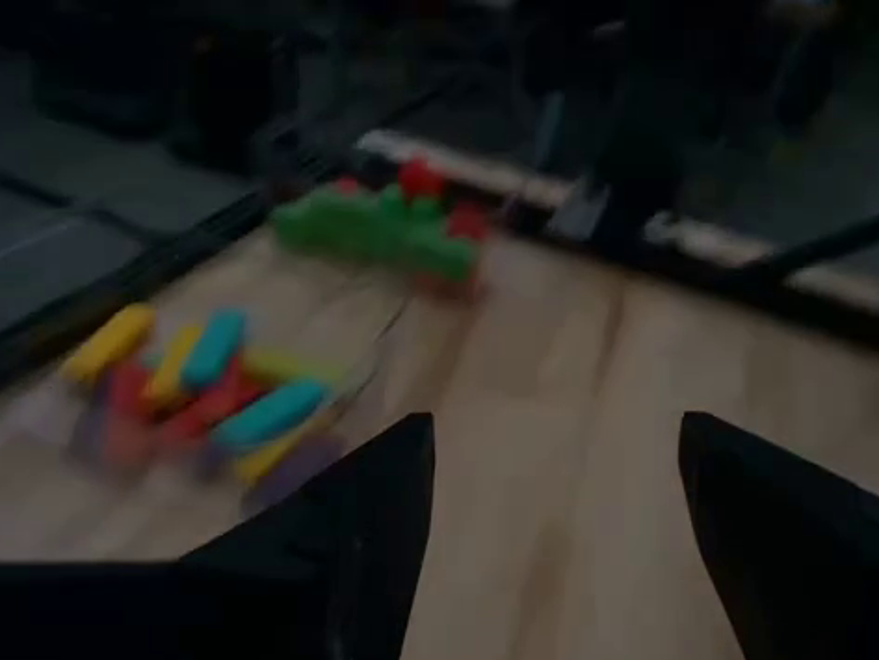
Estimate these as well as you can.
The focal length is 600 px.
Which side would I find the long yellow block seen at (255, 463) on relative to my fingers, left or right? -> Left
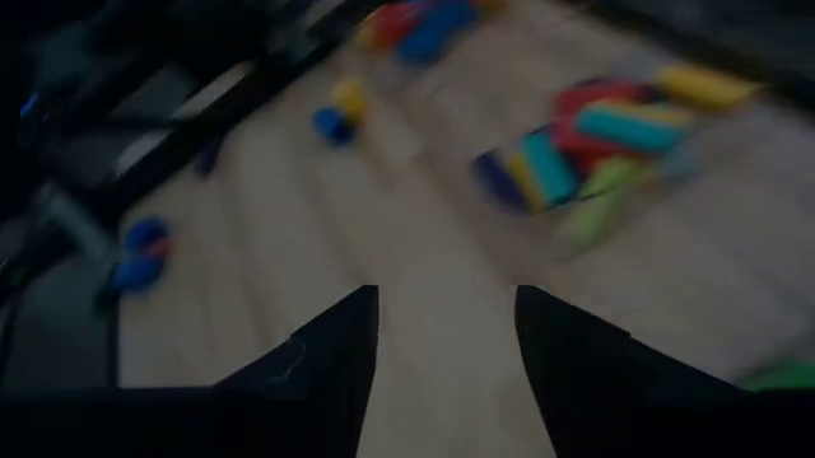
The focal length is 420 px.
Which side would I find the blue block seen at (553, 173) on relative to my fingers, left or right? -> Right
